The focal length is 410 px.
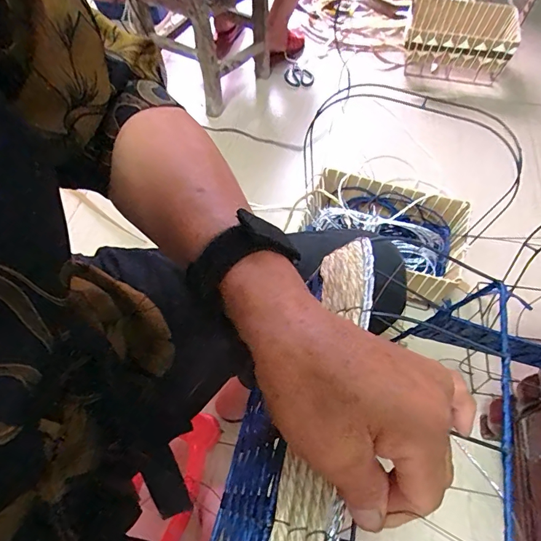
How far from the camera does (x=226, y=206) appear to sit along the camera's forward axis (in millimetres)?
233

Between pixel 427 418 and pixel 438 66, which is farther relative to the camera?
pixel 438 66

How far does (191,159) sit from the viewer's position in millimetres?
255

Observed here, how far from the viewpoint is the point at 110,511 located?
0.33 m

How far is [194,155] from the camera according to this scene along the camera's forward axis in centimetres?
25.9

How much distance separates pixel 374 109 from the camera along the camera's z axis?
130.3 cm

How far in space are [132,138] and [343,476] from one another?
0.23 m

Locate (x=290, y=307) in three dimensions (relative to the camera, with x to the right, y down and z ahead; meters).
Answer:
(0.010, 0.018, 0.187)

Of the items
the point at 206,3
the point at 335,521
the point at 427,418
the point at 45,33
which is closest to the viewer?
the point at 427,418

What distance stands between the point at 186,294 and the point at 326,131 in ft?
3.66

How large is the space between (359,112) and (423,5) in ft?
1.54

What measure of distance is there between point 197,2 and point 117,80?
1.00m

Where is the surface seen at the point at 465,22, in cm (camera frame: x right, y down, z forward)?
(64.4, -81.0, 138.4)

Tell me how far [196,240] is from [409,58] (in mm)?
1442

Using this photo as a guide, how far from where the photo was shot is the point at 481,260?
97.8cm

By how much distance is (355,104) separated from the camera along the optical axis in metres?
1.32

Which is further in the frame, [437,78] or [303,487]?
[437,78]

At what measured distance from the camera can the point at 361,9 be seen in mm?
1563

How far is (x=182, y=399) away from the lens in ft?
1.24

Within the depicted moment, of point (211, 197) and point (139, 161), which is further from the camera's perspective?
point (139, 161)

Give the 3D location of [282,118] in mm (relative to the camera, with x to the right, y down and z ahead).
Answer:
(43, -491, 1388)

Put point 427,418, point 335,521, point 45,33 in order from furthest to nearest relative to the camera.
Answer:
1. point 45,33
2. point 335,521
3. point 427,418

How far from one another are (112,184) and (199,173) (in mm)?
70
